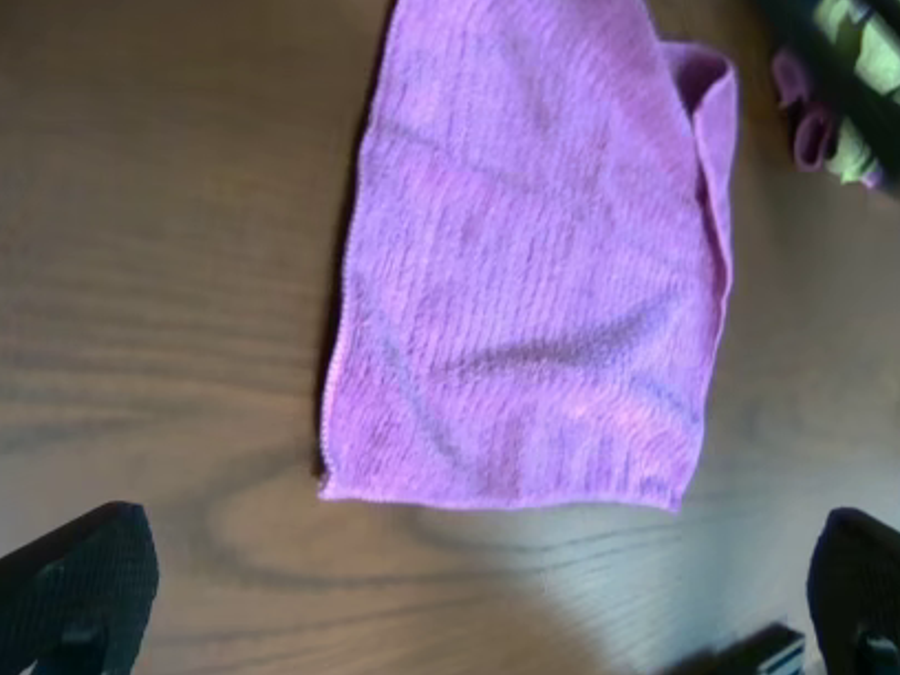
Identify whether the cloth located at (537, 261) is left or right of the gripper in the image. Right
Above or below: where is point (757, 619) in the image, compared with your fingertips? Below
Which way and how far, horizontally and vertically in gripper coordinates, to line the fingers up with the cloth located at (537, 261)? 31 mm right; 72 mm down
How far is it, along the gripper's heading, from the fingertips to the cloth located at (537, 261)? About 255 mm
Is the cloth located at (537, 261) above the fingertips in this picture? Yes
